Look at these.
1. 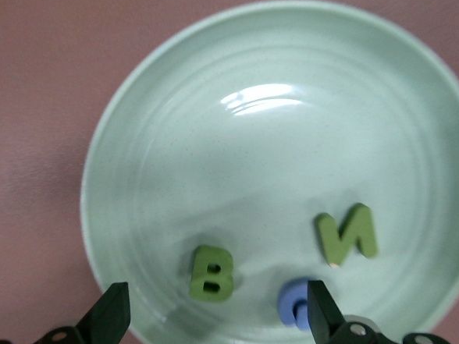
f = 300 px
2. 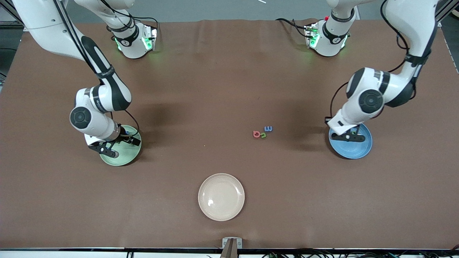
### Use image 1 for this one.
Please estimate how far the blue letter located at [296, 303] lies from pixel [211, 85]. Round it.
Best guess: 0.13 metres.

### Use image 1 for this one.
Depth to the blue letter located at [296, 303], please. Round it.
Around 0.17 metres.

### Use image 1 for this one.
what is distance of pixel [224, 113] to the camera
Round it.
Around 0.16 metres.

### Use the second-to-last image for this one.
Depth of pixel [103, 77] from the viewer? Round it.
The camera is 0.16 metres from pixel [103, 77].

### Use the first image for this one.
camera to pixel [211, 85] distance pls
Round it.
It's 0.15 metres away.

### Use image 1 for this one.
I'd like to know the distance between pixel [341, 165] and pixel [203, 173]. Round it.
0.07 metres or so.

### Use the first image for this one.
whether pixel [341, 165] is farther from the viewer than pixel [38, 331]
No

